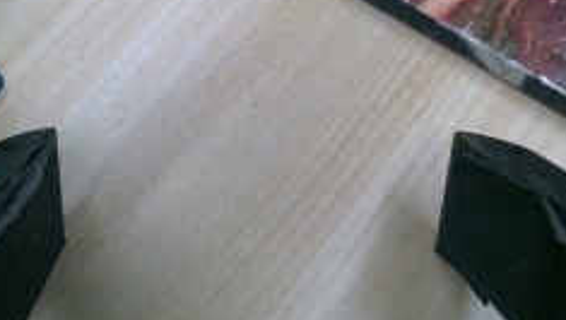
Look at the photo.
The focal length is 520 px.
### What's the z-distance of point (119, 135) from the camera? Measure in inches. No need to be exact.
4 in, roughly.

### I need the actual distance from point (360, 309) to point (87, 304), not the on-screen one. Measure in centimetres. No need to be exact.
Around 5 cm.

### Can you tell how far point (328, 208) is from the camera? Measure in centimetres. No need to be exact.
10 cm from the camera.

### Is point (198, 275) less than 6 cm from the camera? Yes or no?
No

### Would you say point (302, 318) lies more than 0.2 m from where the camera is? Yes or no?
No

